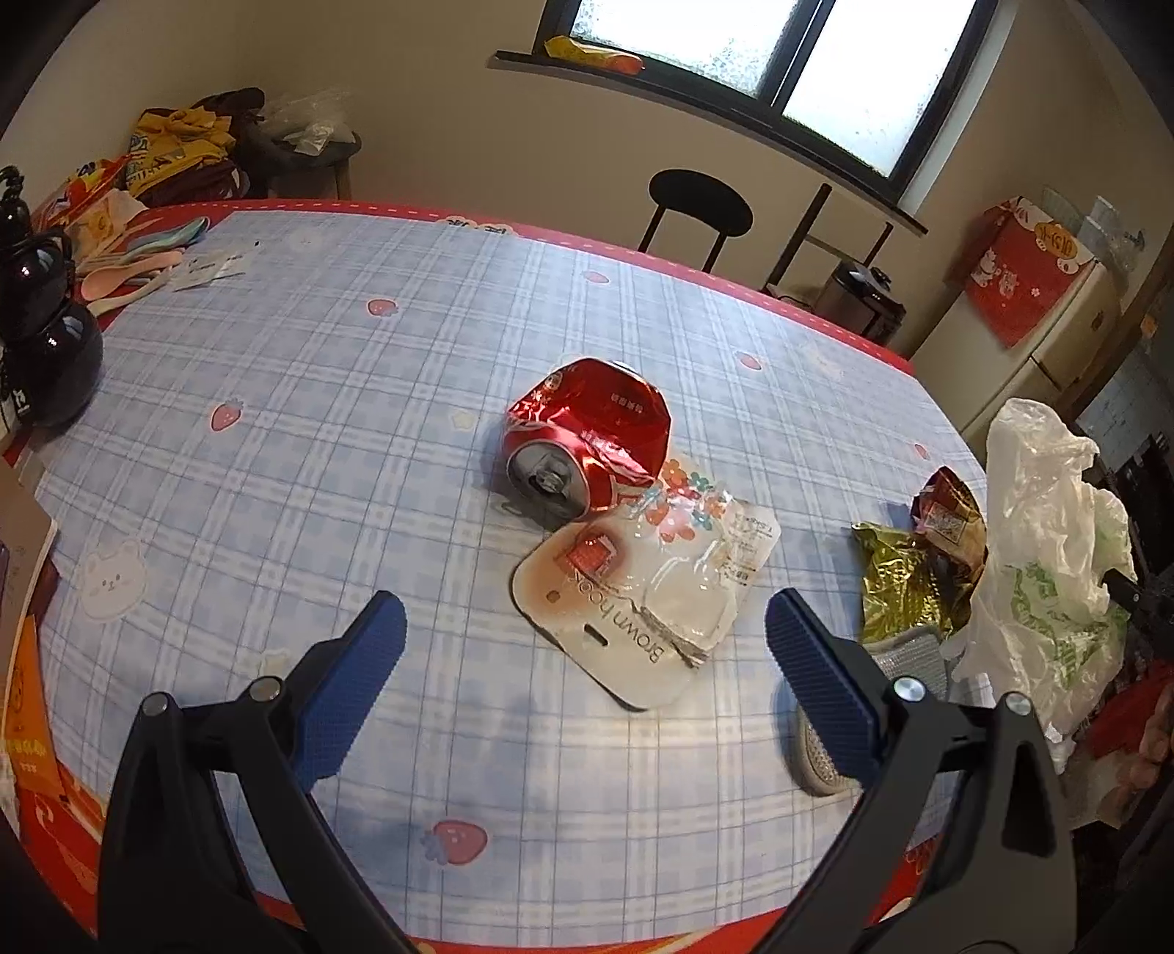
1. How wide do my fingers need to spread to hold the crushed red can @ (x=585, y=445)? Give it in inches. Roughly is fine.
4
